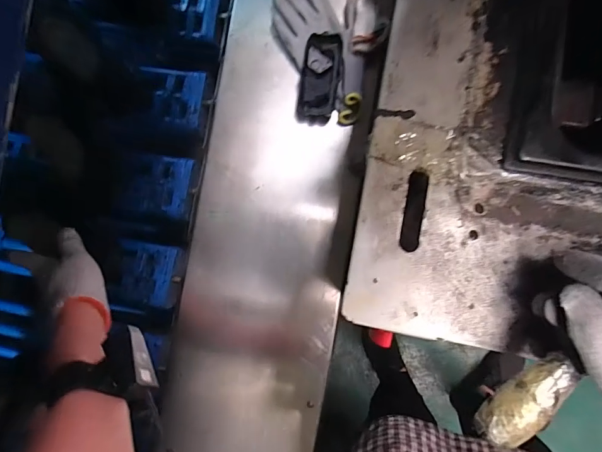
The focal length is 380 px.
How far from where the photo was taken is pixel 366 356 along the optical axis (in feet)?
3.953

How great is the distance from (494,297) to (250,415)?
376 millimetres

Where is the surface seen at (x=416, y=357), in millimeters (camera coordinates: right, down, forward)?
(366, 416, 1214)

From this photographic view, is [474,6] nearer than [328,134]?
Yes

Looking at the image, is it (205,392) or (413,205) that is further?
(205,392)

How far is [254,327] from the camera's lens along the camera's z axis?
1.773ft

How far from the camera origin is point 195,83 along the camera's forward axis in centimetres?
59.8

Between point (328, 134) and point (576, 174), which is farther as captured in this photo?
point (328, 134)

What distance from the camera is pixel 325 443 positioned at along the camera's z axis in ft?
3.915

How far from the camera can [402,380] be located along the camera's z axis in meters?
1.033

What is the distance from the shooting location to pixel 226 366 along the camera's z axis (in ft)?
1.806

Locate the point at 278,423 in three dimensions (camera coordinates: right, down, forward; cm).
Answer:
(-3.2, 27.8, 54.1)

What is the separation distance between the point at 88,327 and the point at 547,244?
1.562ft

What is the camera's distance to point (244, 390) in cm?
54.8

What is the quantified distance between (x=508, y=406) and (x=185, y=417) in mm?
434

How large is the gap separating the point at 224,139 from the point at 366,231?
0.287 m

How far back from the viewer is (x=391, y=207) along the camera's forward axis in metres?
0.375

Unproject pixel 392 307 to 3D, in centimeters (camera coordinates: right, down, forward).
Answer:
(8.8, 7.8, 37.1)

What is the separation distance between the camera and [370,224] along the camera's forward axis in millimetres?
377

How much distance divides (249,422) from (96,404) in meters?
0.268

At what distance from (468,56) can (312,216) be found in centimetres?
26.8
